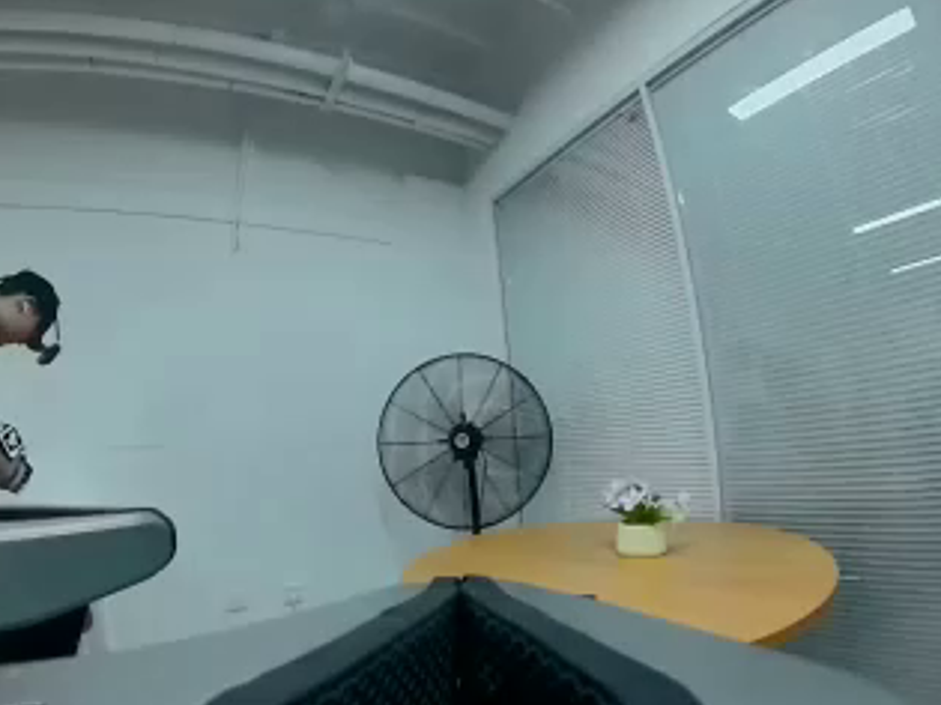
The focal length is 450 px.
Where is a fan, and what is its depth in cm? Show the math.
Location: (461, 431)
Opposite edges: (387, 403), (542, 481)
Apparent span = sqrt((542 - 387)**2 + (481 - 403)**2) = 174 px
Physical span ~ 79.0 cm
Distance = focal length * physical span / apparent span = 450 * 79.0 / 174 = 204.3 cm
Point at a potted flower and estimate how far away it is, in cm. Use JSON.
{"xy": [640, 512], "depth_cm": 102.4}
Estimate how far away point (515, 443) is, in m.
2.023
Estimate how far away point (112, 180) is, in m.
1.830
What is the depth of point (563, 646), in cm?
7.3
